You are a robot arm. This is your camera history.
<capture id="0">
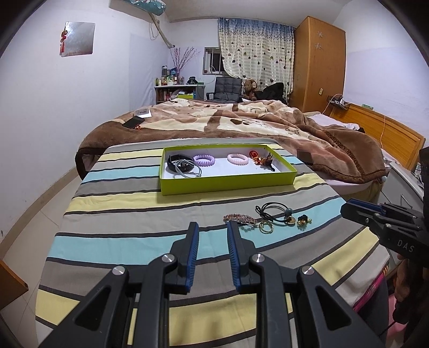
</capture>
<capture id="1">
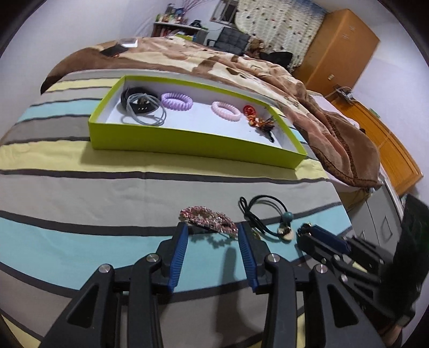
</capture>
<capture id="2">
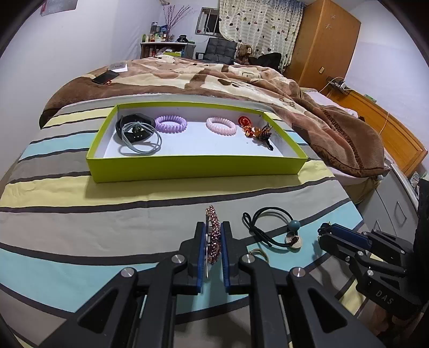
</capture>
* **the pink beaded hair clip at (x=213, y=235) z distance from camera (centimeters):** 11.9
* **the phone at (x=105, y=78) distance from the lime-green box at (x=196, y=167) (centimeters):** 81.7
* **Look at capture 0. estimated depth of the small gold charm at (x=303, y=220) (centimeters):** 23.6
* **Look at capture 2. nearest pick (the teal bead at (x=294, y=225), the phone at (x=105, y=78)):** teal bead
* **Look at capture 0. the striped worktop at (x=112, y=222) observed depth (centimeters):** 22.0
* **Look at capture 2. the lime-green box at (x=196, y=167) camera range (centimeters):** 17.0
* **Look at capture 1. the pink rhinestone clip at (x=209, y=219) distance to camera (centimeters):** 13.5
